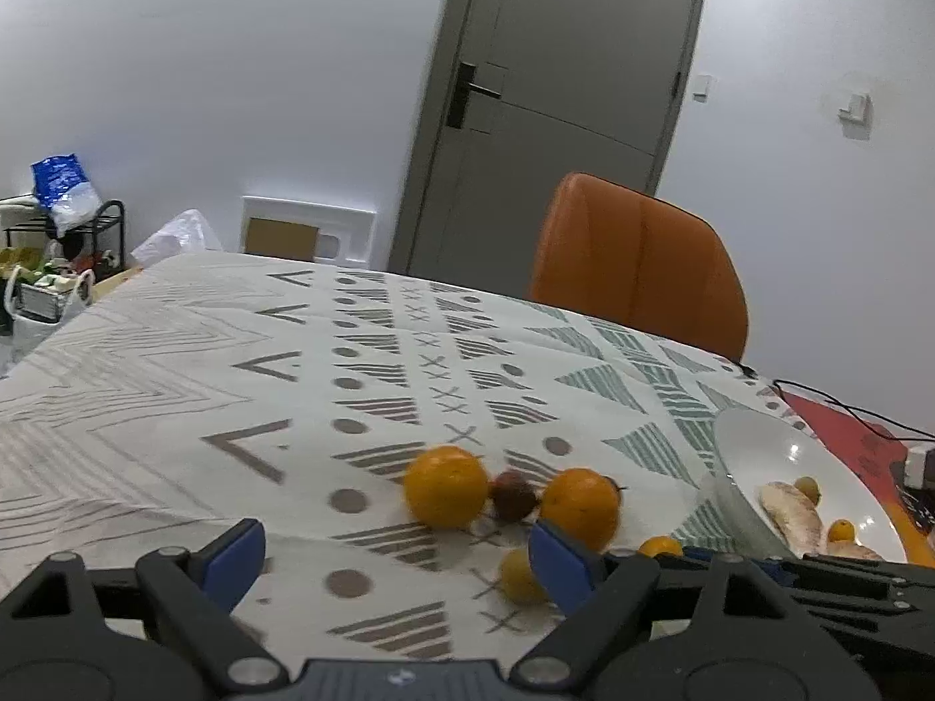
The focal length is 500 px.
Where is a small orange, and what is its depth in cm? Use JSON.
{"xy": [447, 485], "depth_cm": 21.6}
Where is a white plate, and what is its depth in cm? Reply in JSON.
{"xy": [758, 449], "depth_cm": 32.5}
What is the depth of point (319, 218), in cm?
158.5
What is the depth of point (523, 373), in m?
0.378
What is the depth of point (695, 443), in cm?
34.2
